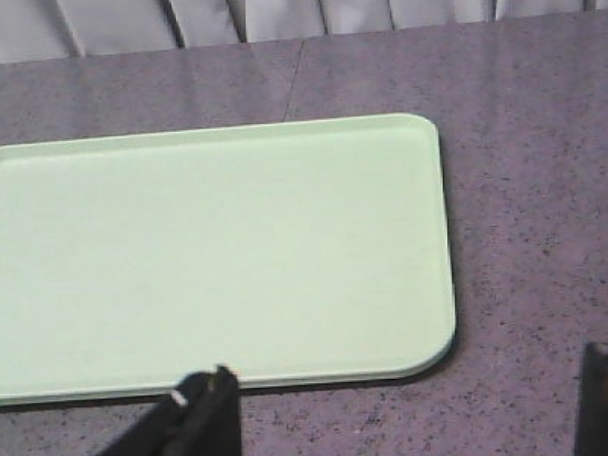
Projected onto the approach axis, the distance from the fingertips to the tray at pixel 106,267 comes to 0.336 m.
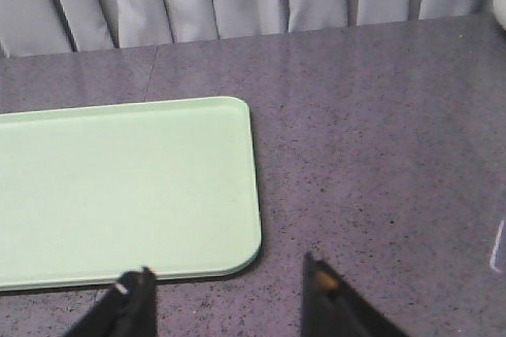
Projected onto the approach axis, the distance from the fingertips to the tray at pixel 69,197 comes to 0.336 m.
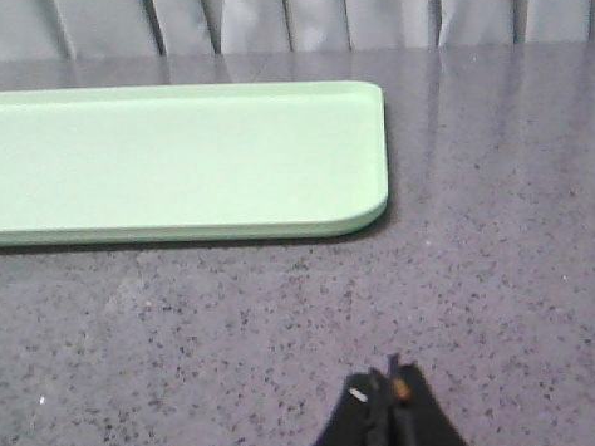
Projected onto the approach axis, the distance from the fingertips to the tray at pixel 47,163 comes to 0.310 m.
